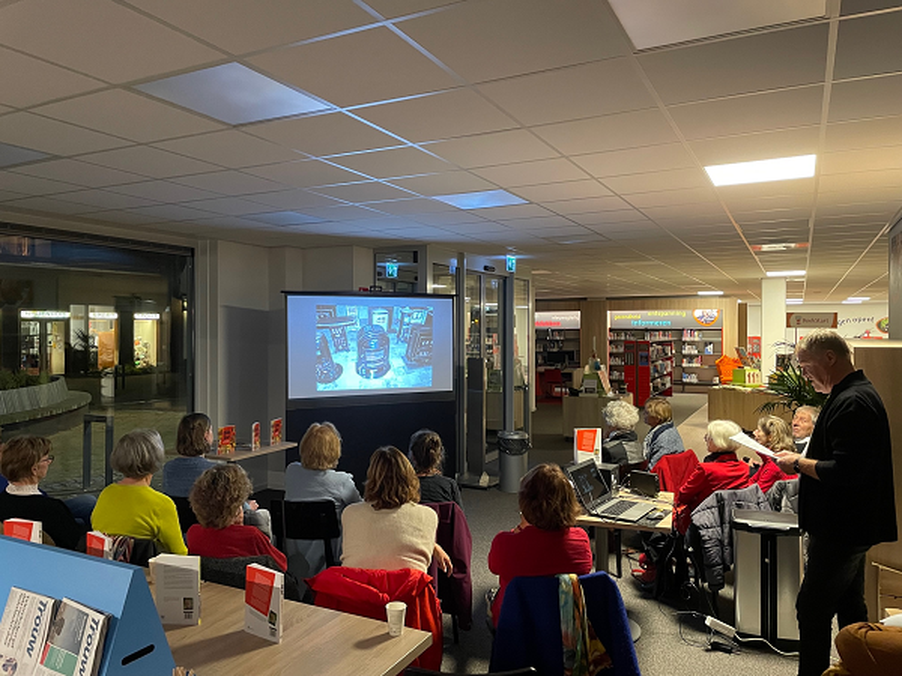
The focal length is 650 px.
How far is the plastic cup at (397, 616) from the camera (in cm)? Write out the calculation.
Edge pixels: (395, 600), (395, 637)
True size: about 11.2 cm
Apparent size = 637 - 600 = 37 px
Depth = focal length * true size / apparent size = 650 * 11.2 / 37 = 196.8 cm
